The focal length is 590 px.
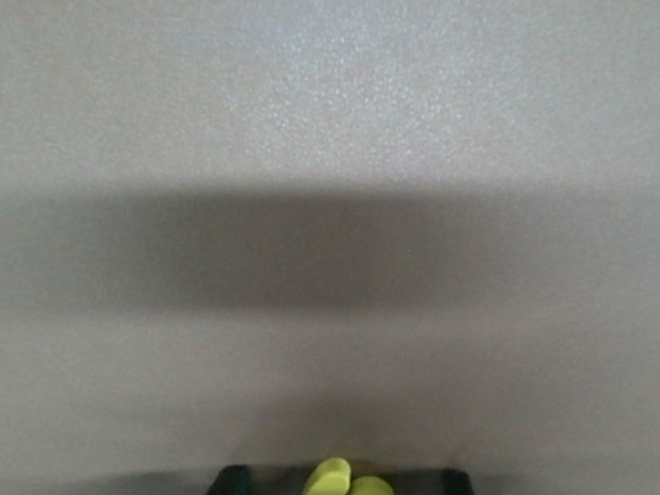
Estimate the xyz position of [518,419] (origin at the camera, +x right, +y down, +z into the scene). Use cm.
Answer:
(4.9, 4.4, 14.6)

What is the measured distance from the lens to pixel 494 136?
0.14 metres

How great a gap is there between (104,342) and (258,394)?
0.04m

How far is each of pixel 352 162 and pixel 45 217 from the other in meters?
0.07

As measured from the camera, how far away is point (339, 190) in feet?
0.47

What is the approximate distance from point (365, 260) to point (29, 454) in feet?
0.33

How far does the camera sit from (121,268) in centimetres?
14.9

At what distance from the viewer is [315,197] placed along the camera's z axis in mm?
144

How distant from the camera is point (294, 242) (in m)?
0.14

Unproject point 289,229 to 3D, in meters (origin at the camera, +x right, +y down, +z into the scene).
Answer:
(-0.009, -0.004, 0.145)

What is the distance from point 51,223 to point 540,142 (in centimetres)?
11.9

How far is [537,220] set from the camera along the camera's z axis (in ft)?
0.46

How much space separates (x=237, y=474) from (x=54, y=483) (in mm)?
49

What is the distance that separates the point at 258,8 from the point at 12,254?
0.273 feet

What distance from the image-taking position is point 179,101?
0.14m

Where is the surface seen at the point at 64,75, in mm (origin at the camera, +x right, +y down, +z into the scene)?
(-61, -39, 145)

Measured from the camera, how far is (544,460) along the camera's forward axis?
5.77 inches

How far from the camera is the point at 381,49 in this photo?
0.456 ft
